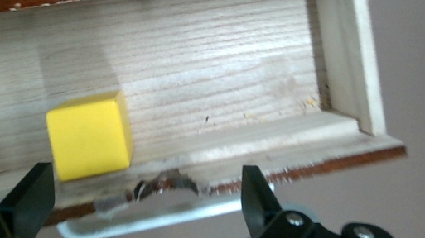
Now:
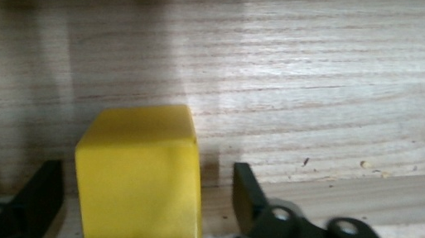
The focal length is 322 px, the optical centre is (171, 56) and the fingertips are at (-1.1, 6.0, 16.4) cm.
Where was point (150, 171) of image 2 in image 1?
[92, 122]
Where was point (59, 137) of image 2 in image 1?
[39, 124]
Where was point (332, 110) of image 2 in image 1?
[217, 81]
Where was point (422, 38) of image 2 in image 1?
[265, 27]
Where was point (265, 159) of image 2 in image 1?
[179, 120]
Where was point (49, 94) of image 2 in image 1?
[29, 95]
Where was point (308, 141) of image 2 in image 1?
[206, 104]
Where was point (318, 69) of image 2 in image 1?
[202, 55]
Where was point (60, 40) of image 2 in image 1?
[33, 58]
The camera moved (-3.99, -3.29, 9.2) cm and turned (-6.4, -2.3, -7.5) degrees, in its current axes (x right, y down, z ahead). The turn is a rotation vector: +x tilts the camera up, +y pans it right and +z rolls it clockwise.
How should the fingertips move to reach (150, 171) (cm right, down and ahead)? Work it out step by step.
Same point in image 1: (92, 122)
Lens distortion: small
With the camera's turn undone = (92, 122) rotated by (6.4, 2.3, 7.5) degrees = (101, 75)
Disparity in y = 75 - 171 = -96 px
Pixels from centre = 75 - 56 = 19 px
Depth = (focal length * move down - pixels from centre * move ahead) / disparity = (322 * (-3.29) - 19 * 9.2) / (-96) = (-1059.38 - 174.8) / (-96) = -1234.18 / (-96) = 12.9 cm
Right of the camera = (x - centre x) * depth / focal length = (150 - 171) * 12.9 / 322 = -0.8 cm
Down from the camera = (y - centre y) * depth / focal length = (171 - 56) * 12.9 / 322 = 4.6 cm
From the fingertips = (right, down, depth) - fingertips = (-0.8, 4.6, 12.9) - (-1.1, 6.0, 16.4) = (0.3, -1.4, -3.5) cm
Between the fingers? maybe
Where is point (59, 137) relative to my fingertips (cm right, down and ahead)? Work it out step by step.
Same point in image 1: (39, 124)
Lens distortion: small
With the camera's turn undone = (39, 124) rotated by (6.4, 2.3, 7.5) degrees = (50, 70)
Disparity in y = 70 - 137 = -67 px
Pixels from centre = 70 - 56 = 14 px
Depth = (focal length * move down - pixels from centre * move ahead) / disparity = (322 * (-3.29) - 14 * 9.2) / (-67) = (-1059.38 - 128.8) / (-67) = -1188.18 / (-67) = 17.7 cm
Right of the camera = (x - centre x) * depth / focal length = (59 - 171) * 17.7 / 322 = -6.2 cm
Down from the camera = (y - centre y) * depth / focal length = (137 - 56) * 17.7 / 322 = 4.5 cm
From the fingertips = (right, down, depth) - fingertips = (-6.2, 4.5, 17.7) - (-1.1, 6.0, 16.4) = (-5.1, -1.5, 1.3) cm
Between the fingers? no
